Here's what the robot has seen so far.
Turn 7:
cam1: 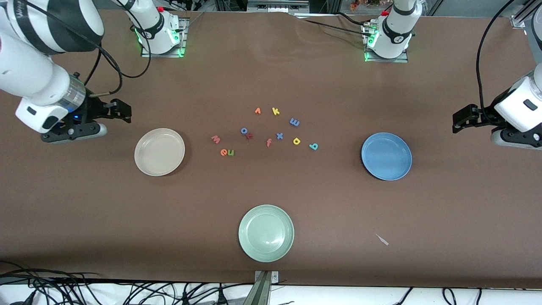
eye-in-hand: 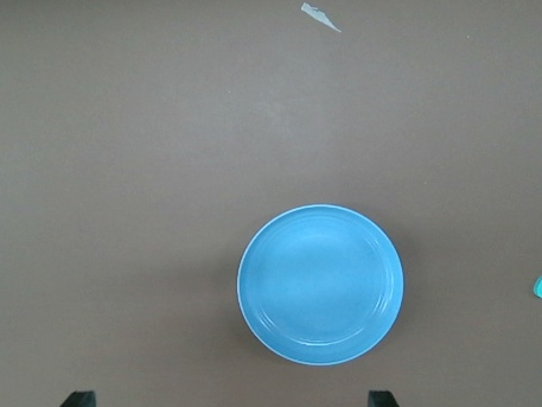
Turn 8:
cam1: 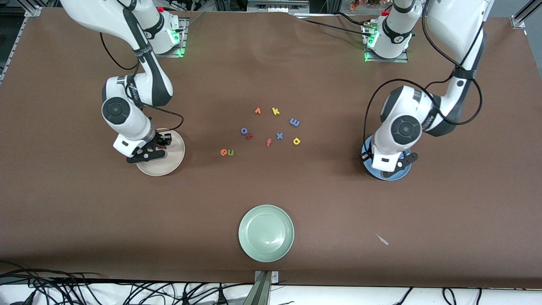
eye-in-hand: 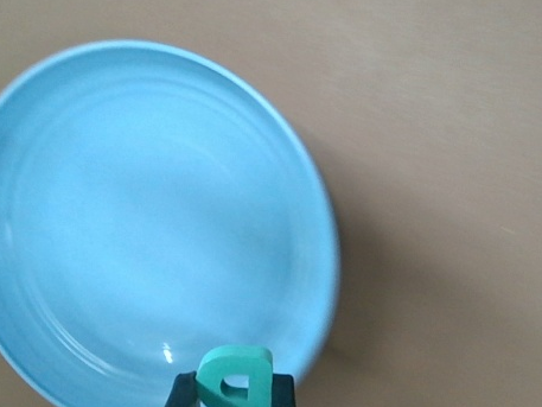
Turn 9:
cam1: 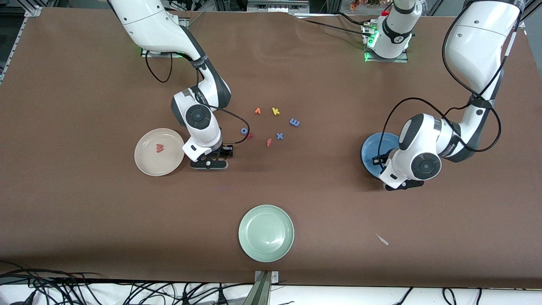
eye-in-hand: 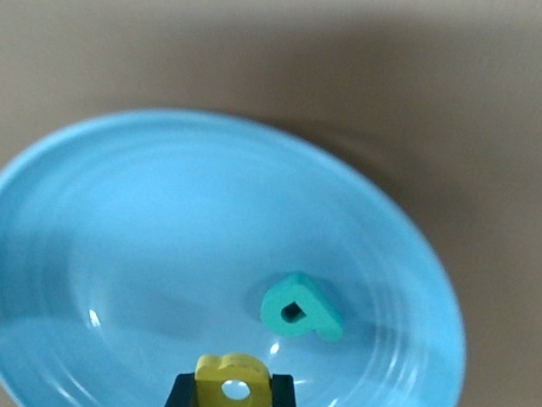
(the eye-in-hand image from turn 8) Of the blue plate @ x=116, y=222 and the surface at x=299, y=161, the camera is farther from the blue plate @ x=116, y=222.
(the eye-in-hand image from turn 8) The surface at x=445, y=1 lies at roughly 20.4 centimetres from the camera.
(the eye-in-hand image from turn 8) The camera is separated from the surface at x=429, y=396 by 22.9 centimetres.
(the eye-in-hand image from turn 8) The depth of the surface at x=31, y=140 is 23.2 centimetres.
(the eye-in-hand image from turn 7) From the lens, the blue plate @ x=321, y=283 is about 56.5 centimetres away.
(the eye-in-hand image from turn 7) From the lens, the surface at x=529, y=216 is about 56.0 centimetres away.
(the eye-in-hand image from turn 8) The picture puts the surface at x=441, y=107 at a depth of 21.0 centimetres.
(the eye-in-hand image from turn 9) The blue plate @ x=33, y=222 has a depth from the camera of 17.8 centimetres.
